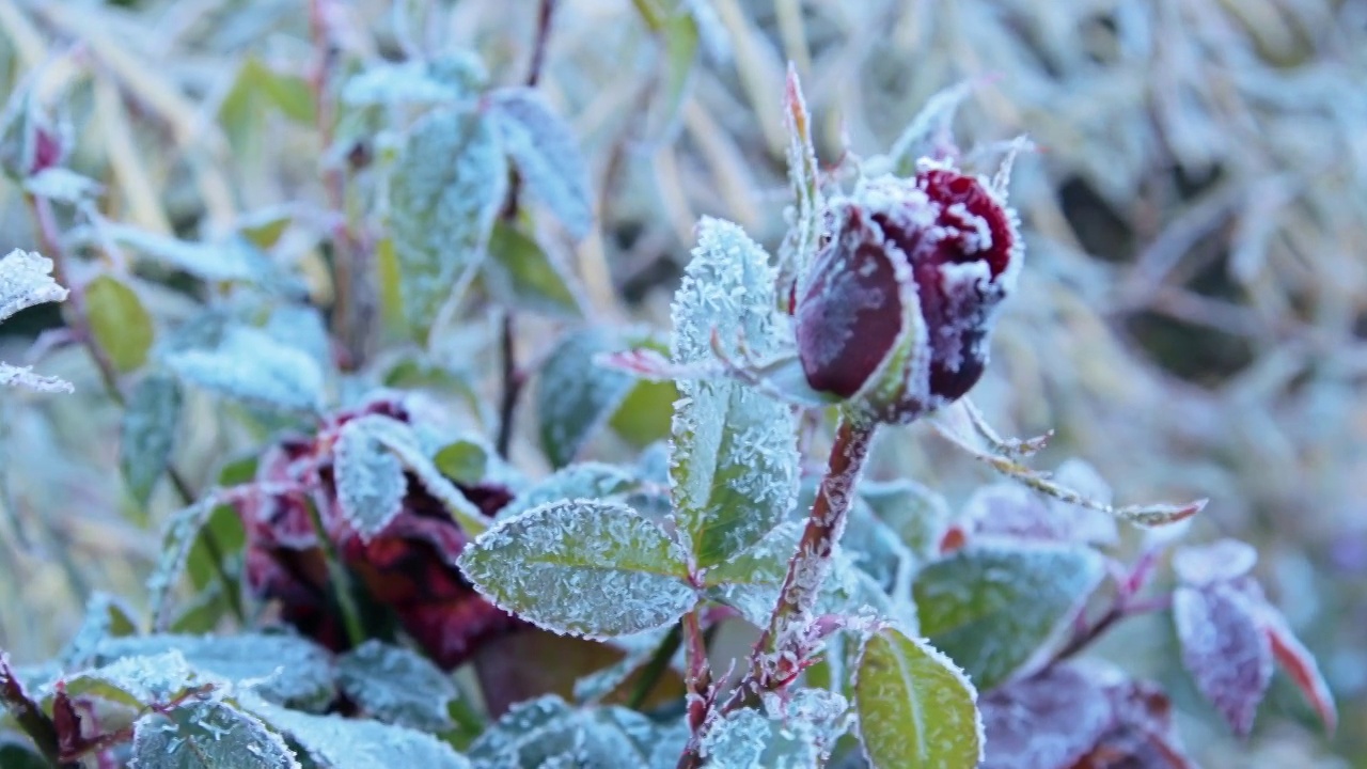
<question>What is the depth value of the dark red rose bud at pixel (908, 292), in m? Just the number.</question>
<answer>0.22</answer>
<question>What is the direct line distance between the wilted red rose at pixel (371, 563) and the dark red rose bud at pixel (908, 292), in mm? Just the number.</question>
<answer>144</answer>
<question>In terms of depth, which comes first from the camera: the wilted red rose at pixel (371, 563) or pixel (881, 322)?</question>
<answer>pixel (881, 322)</answer>
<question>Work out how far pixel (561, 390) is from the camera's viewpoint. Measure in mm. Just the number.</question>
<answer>375</answer>
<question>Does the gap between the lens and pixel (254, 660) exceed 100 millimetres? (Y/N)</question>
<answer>Y</answer>
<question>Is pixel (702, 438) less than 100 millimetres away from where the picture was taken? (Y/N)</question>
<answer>N</answer>
